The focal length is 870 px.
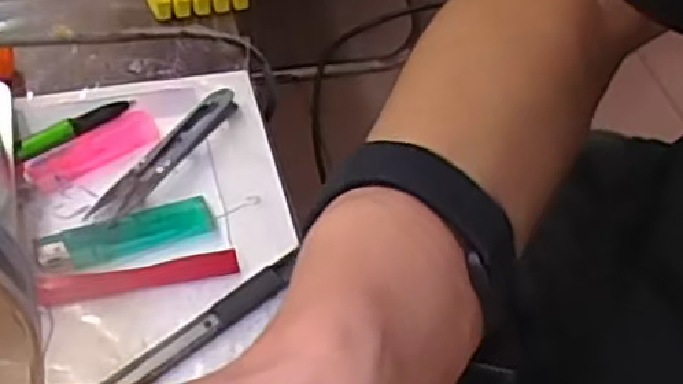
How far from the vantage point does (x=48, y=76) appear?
1.538 ft

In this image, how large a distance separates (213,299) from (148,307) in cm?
2.8

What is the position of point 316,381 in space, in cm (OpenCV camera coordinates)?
(-0.5, 3.9, 17.9)

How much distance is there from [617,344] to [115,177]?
266 millimetres

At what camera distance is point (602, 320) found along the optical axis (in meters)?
0.470

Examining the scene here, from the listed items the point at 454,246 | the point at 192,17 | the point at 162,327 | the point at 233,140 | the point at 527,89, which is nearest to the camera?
the point at 454,246

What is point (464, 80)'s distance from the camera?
28.7cm

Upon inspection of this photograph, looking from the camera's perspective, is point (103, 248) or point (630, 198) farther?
point (630, 198)

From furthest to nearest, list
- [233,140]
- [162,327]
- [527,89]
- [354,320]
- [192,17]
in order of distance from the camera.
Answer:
1. [192,17]
2. [233,140]
3. [162,327]
4. [527,89]
5. [354,320]

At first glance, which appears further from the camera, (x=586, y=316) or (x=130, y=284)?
(x=586, y=316)

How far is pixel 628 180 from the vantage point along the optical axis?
528mm

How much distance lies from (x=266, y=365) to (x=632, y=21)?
0.228m

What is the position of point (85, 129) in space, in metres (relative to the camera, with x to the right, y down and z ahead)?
(-0.126, -0.031, 0.426)

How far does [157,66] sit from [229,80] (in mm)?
45

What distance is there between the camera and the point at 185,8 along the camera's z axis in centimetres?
49.4

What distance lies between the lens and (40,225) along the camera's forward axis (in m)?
0.398

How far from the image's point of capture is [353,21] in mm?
1801

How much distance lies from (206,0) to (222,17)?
1.6 centimetres

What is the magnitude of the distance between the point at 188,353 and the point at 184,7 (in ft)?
0.716

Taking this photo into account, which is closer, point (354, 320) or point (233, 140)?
point (354, 320)

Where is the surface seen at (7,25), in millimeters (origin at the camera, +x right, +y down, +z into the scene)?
(-187, -93, 480)

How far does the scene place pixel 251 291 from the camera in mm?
376

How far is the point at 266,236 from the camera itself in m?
0.398
